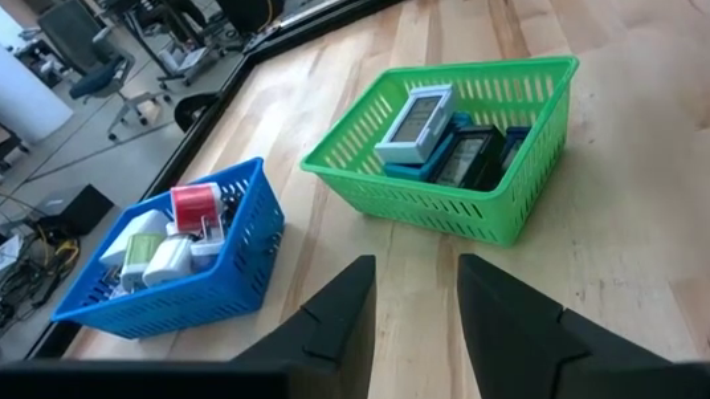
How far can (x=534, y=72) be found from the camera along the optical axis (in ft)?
0.81

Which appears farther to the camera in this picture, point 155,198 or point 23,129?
point 23,129

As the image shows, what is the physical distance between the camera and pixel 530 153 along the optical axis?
0.21 m

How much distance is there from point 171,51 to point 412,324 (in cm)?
484.5

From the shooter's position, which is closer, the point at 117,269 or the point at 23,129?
the point at 117,269

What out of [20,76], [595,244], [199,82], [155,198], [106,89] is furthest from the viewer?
[20,76]

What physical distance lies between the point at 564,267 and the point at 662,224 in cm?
5.0

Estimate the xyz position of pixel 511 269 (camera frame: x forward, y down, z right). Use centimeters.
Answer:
(22.3, 3.7, 8.3)

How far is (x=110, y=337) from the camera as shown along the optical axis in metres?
0.36

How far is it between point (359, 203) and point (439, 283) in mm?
87

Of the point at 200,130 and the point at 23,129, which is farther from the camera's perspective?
the point at 23,129

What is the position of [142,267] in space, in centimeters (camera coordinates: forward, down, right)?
(29.5, 4.5, -14.2)

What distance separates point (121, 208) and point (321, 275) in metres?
3.09

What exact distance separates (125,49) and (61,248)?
7.798 ft

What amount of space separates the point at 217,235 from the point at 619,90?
288 millimetres

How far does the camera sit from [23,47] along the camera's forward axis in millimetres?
4929

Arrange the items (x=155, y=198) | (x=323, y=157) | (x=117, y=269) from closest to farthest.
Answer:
(x=323, y=157)
(x=117, y=269)
(x=155, y=198)

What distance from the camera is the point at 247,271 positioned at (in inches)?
11.28

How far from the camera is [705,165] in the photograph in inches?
8.20

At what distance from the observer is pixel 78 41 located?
373.2 cm

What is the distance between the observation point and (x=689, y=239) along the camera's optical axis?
187 mm

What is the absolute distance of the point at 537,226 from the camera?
9.19 inches

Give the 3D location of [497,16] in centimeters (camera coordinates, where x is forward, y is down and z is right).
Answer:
(43.6, -19.1, 14.9)
